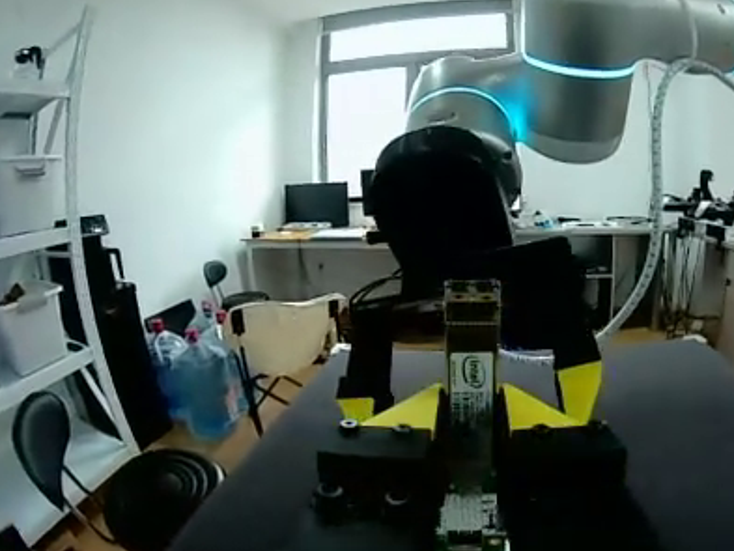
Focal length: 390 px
**Question:** What is the distance between the camera and pixel (230, 363) (m)?
**Answer:** 1.76 m

**Question:** Pixel (729, 185) or the small label near (471, 378), farther from camera?
**Answer:** pixel (729, 185)

**Question:** Could you estimate how far the optical module near (471, 314) is from the camera (m)?
**Answer:** 0.10 m

**Question:** What's the camera's distance to pixel (273, 176) (m)?
**Answer:** 3.26 m

**Question:** If you measured straight from the optical module near (471, 314) to the small label near (471, 378) with a ruler, what would you get (m)?
**Answer:** 0.02 m

**Question:** Does pixel (624, 45) sit beyond the 0.09 m mark from the camera?
**Answer:** yes

